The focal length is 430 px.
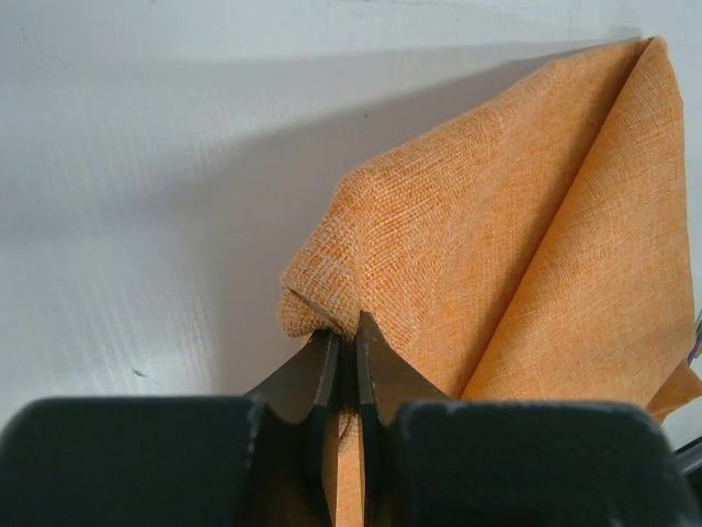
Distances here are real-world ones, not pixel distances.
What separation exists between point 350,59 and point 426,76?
0.047 meters

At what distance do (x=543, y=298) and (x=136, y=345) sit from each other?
0.809 ft

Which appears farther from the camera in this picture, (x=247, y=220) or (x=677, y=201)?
(x=677, y=201)

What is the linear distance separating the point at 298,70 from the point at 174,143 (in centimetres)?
7.0

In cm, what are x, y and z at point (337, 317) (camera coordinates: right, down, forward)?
(-0.5, 1.4, 13.0)

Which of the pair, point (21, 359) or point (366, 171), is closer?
point (366, 171)

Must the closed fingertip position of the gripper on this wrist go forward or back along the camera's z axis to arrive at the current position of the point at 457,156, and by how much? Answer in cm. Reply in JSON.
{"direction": "forward", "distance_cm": 4.0}

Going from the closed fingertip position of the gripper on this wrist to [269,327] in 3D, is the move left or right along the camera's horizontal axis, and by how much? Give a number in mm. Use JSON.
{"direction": "left", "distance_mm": 45}

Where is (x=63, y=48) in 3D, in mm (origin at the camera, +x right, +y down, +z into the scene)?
(-118, -90, 173)

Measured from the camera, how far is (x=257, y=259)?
0.749 feet

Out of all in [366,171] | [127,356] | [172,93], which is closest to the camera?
[366,171]

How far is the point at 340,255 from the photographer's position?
131mm

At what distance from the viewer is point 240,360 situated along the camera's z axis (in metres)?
0.239

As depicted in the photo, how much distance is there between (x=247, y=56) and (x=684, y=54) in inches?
13.27

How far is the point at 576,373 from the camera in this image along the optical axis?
314 mm

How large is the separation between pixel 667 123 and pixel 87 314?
1.213 feet

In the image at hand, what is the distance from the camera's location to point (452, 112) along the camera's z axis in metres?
0.255

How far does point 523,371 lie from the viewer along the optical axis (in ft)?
0.948

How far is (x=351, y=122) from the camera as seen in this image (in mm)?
231

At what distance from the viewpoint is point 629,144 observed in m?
0.284

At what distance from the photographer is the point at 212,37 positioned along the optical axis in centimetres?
19.4

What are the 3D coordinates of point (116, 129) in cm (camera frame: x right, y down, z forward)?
(-10.4, -6.2, 18.7)

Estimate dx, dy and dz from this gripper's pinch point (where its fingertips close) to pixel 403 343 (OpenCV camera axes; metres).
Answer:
(0.021, 0.011, 0.015)

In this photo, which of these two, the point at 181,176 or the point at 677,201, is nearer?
the point at 181,176

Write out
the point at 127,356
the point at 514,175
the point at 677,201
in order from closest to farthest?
the point at 127,356 < the point at 514,175 < the point at 677,201

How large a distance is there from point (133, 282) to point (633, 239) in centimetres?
32.2

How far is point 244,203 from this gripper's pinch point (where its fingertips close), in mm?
101
